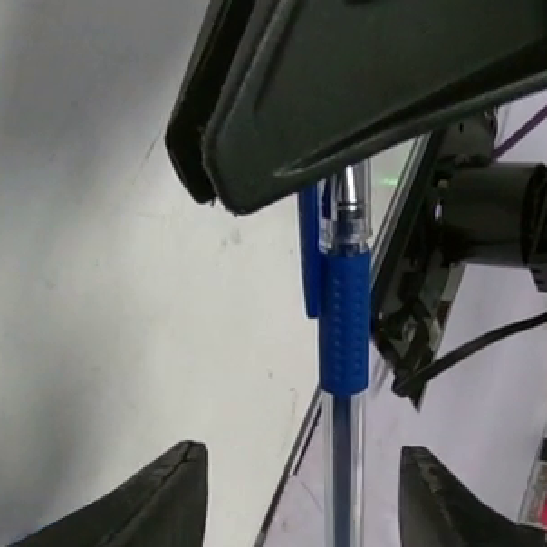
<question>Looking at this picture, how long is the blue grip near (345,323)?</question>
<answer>1.1 inches</answer>
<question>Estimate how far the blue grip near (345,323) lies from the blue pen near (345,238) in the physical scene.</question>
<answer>0.6 inches</answer>
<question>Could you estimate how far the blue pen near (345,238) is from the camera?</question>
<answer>5.0 inches</answer>
